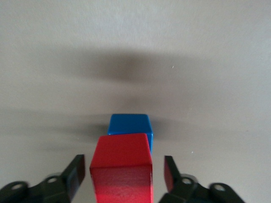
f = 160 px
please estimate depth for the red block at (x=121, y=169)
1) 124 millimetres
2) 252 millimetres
1
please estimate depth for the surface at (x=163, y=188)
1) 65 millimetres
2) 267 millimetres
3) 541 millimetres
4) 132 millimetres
2
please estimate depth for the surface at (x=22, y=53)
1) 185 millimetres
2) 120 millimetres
1
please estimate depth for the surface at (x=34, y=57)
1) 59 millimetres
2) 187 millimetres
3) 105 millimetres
2
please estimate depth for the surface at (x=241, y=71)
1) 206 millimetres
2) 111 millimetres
1
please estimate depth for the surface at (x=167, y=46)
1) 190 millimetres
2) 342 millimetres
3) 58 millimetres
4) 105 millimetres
1
